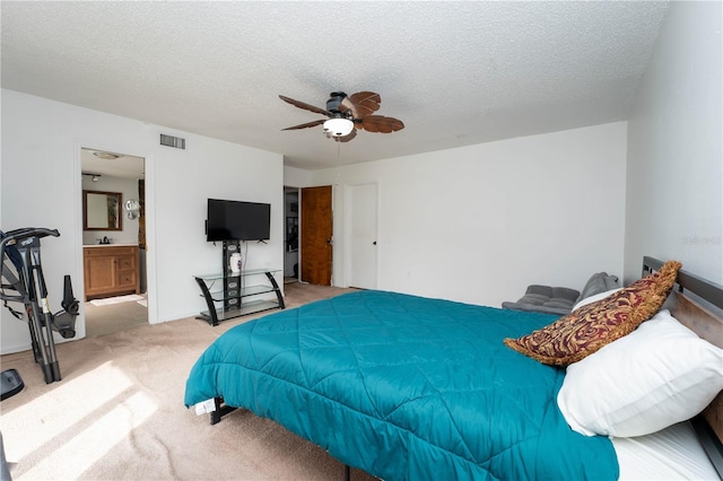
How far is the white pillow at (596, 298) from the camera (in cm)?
182.0
